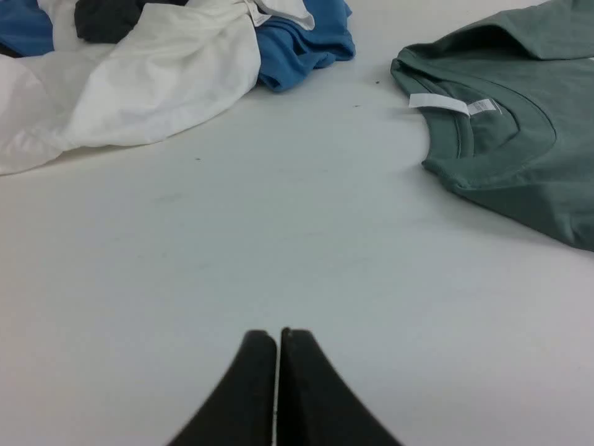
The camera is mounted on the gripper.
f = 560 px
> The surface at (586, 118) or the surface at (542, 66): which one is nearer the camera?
surface at (586, 118)
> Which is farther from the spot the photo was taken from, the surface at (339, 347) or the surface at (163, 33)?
surface at (163, 33)
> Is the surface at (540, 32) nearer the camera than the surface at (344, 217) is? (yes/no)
no
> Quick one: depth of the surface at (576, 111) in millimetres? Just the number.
422
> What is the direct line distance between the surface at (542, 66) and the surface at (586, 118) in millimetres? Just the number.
107
